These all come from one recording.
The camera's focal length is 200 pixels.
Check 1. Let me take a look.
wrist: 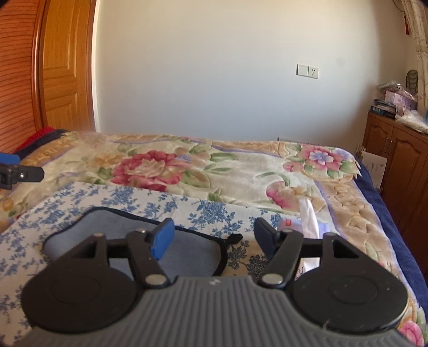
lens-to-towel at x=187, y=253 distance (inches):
11.1
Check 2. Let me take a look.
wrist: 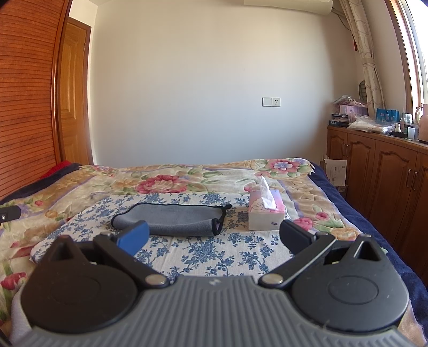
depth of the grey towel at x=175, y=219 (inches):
20.5
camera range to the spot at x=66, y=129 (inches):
57.2
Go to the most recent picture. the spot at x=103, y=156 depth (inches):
75.9
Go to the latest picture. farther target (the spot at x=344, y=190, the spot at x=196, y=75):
spot at x=196, y=75
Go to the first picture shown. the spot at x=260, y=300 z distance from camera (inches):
1.8
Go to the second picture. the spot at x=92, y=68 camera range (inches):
64.4
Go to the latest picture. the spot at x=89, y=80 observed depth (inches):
65.8
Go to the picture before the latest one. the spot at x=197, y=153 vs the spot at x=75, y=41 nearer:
spot at x=197, y=153
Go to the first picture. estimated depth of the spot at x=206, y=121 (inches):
59.3
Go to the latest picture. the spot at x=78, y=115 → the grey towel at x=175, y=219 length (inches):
72.7
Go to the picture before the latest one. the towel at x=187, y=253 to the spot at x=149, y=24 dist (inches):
67.4
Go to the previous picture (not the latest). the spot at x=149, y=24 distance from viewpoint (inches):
47.6
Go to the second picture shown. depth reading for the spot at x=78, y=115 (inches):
63.5
